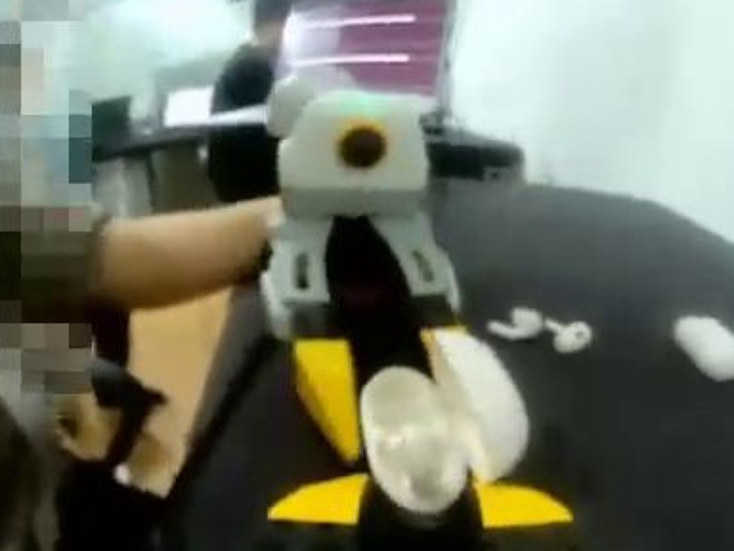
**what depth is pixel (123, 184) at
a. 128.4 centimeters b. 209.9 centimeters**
b.

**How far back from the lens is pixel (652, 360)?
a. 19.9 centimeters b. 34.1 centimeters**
a.

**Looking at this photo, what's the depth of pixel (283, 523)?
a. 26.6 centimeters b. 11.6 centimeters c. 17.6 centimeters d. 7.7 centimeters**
d.

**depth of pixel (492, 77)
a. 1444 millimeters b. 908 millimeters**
a.

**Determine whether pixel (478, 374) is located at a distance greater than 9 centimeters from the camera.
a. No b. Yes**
b.

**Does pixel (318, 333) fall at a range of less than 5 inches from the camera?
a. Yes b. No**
b.

